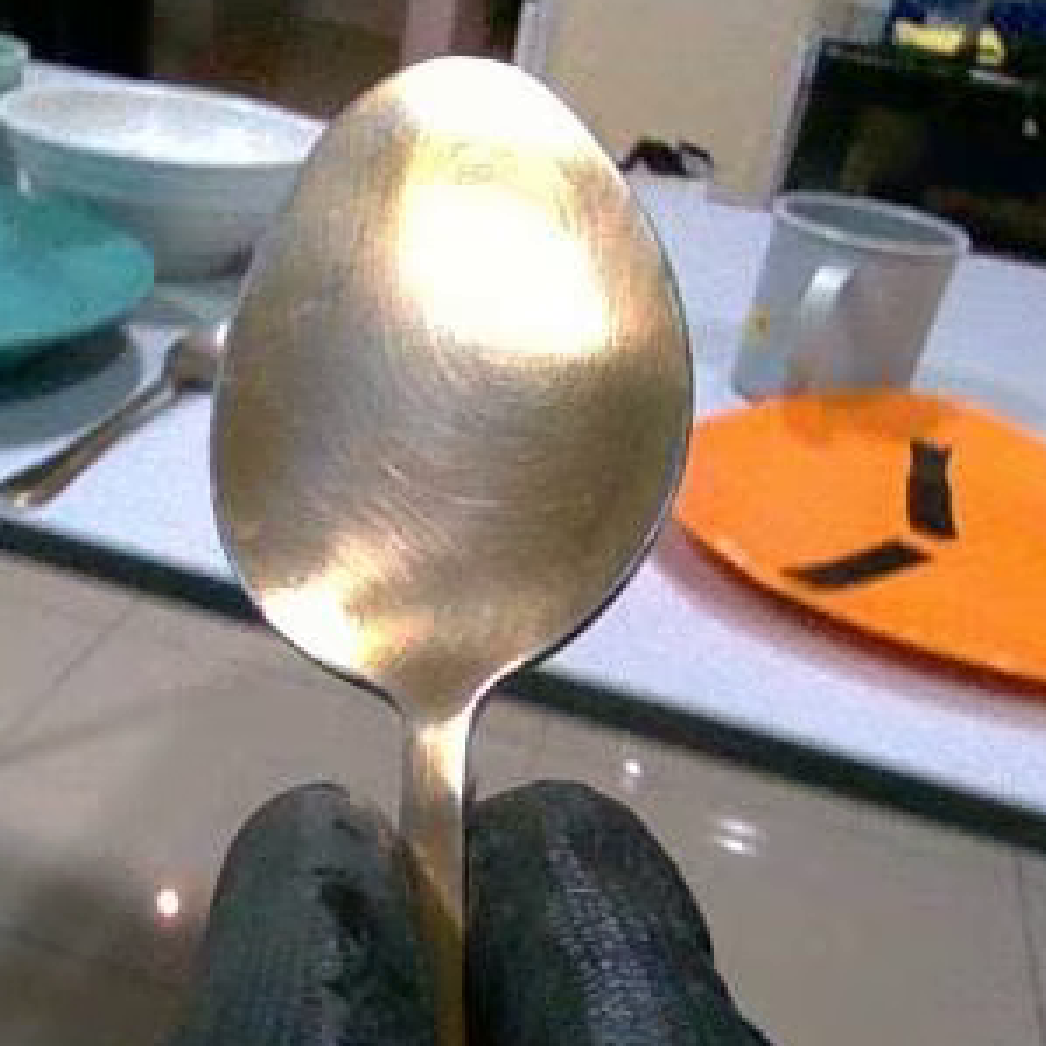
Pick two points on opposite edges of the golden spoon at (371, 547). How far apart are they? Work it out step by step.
Physical size ≈ 3.3 cm
Edge pixels: (215, 493), (588, 623)
Size in pixels = √((588 − 215)² + (623 − 493)²) = 395 px
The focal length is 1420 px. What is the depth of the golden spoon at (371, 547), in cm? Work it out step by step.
Distance = focal length × physical size ÷ size in pixels = 1420 × 3.3 ÷ 395 = 11.9 cm
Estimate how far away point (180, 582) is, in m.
0.423
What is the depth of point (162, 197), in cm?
60.2
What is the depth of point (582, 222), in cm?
12.5
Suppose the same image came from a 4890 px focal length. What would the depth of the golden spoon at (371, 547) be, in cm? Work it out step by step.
Distance = focal length × physical size ÷ size in pixels = 4890 × 3.3 ÷ 395 = 40.9 cm
